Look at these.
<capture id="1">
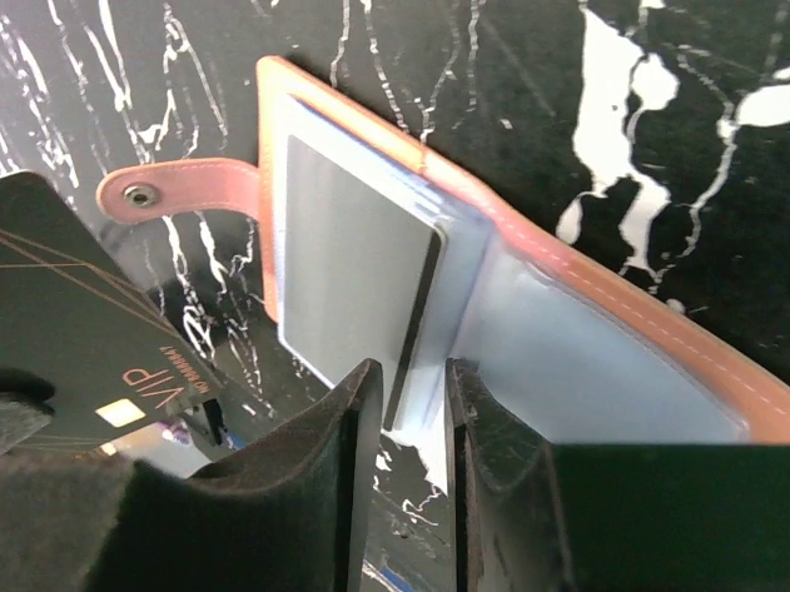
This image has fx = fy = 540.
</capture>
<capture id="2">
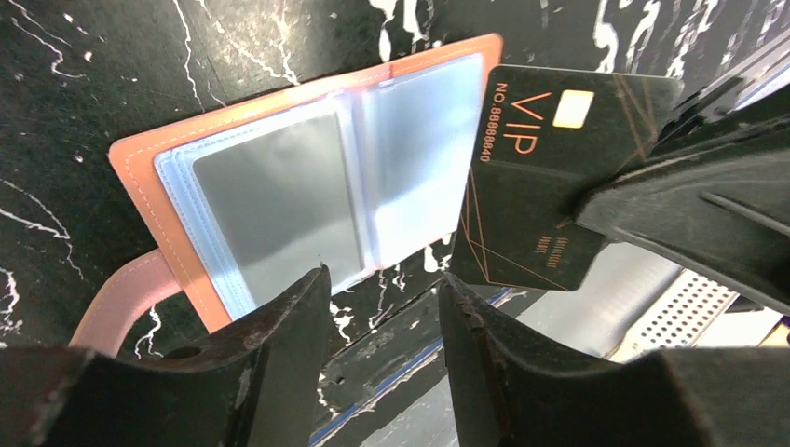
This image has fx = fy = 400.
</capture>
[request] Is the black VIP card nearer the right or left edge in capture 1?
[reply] left
